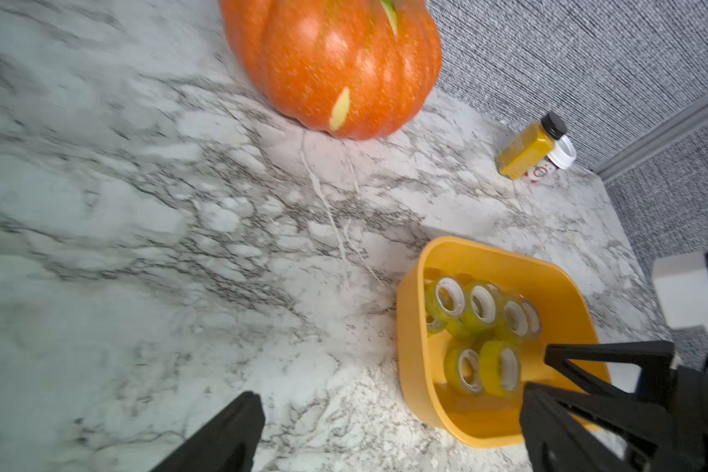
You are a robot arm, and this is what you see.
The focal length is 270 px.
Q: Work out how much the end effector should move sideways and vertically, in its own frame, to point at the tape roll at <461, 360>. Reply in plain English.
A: In the gripper frame, pointing the fingers straight at the tape roll at <461, 360> calls for a shift of 0.073 m to the right and 0.123 m down.
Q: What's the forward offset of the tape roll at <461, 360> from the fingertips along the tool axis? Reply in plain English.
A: Counting only the direction the gripper points, the tape roll at <461, 360> is ahead of the jaw tips by 0.130 m.
